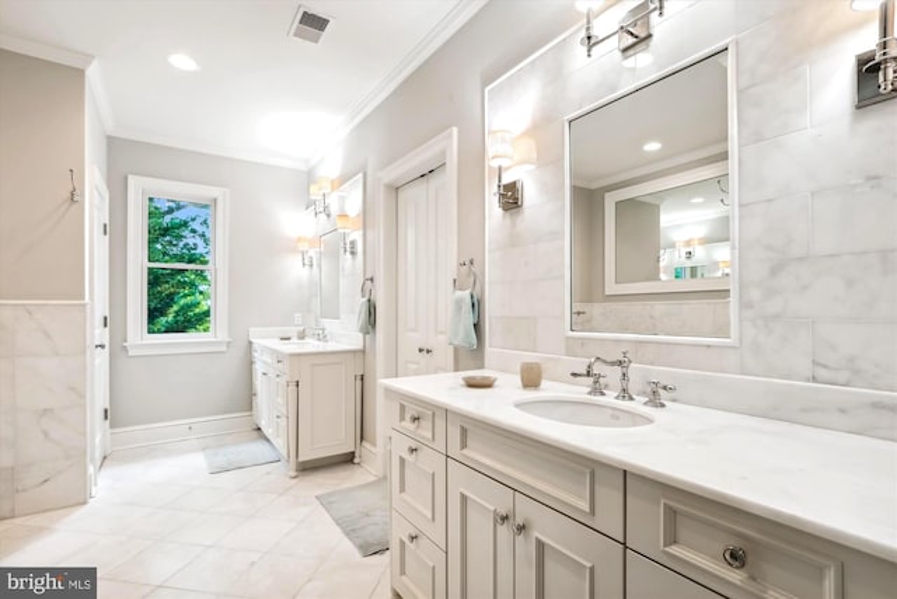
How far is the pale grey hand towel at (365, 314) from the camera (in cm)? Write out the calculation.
Edge pixels: (368, 298), (366, 334)
Real size ~ 27.5 cm
Apparent size = sqrt((368 - 366)**2 + (334 - 298)**2) = 36 px
Focal length ~ 430 px
Depth = focal length * real size / apparent size = 430 * 27.5 / 36 = 328.5 cm
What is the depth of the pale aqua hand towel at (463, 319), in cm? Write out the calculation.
Edge pixels: (463, 289), (462, 348)
Real size ~ 29.7 cm
Apparent size = sqrt((463 - 462)**2 + (348 - 289)**2) = 59 px
Depth = focal length * real size / apparent size = 430 * 29.7 / 59 = 216.5 cm
